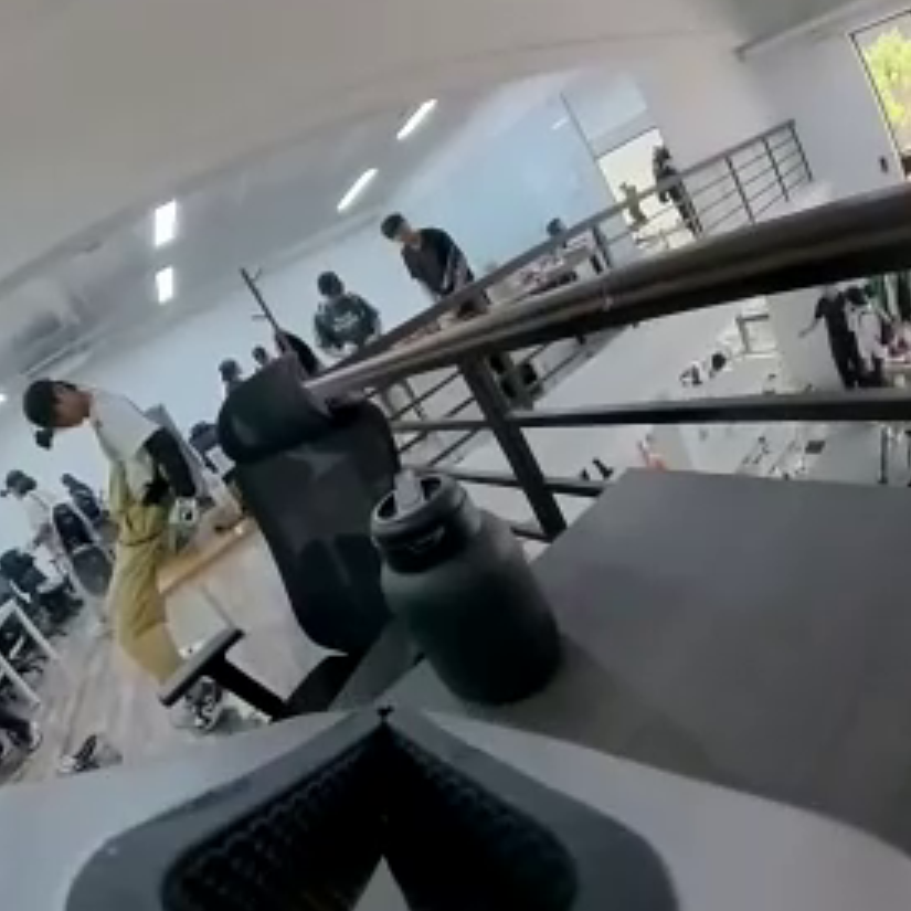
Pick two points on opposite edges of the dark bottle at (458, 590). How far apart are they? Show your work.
Actual size ≈ 12.2 cm
Opposite edges: (405, 626), (521, 549)
Apparent size = sqrt((521 - 405)^2 + (626 - 549)^2) = 139 px
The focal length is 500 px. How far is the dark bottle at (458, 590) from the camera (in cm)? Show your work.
Depth = focal length * actual size / apparent size = 500 * 12.2 / 139 = 43.9 cm
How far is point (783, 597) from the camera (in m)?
0.371
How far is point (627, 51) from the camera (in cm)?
327.5
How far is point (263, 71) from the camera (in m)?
2.187
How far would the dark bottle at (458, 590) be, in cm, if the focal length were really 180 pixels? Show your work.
Depth = focal length * actual size / apparent size = 180 * 12.2 / 139 = 15.8 cm
